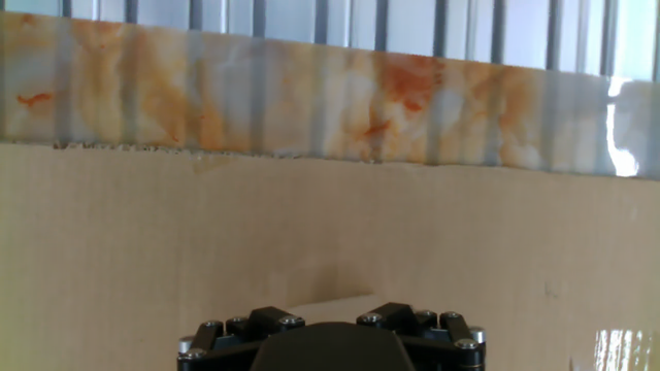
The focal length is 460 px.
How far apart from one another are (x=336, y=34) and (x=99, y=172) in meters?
0.18

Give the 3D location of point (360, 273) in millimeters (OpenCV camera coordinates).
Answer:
(18, 55, 314)

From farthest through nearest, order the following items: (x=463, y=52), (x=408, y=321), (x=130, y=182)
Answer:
(x=463, y=52) → (x=130, y=182) → (x=408, y=321)

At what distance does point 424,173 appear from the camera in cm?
31.6

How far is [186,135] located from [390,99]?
13.7cm

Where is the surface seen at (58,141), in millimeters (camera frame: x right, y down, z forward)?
(-174, -32, 295)

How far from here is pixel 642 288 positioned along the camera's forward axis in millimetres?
336

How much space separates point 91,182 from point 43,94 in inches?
2.48

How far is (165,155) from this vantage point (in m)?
0.30

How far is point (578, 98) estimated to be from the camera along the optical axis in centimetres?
32.7

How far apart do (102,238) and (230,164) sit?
0.09m

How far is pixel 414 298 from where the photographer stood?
12.55 inches

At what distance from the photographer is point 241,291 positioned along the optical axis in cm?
30.7

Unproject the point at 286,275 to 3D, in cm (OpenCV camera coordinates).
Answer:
(-3.2, 5.6, 31.0)

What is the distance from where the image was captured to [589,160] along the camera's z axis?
13.03 inches

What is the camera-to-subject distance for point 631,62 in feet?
1.08

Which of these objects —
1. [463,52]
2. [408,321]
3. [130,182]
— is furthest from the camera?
[463,52]

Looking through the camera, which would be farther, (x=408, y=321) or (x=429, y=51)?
(x=429, y=51)

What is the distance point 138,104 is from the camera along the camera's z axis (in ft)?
0.98

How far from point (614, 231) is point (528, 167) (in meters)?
0.08

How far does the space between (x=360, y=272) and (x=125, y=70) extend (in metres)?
0.20

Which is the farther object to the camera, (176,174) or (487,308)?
(487,308)
